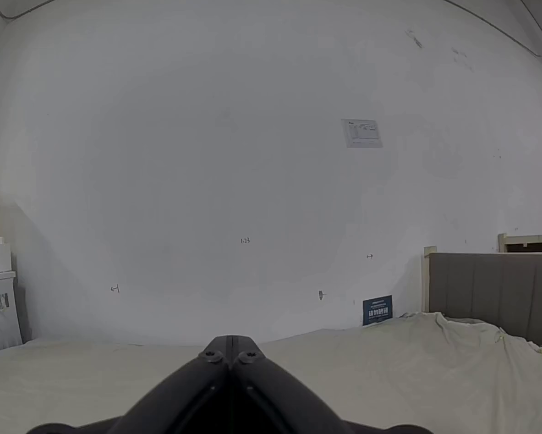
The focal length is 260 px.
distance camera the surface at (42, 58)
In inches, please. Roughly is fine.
44
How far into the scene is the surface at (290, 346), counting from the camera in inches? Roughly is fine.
39
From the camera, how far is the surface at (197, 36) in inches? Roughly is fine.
50
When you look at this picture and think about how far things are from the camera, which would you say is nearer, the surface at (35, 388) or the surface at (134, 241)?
surface at (35, 388)
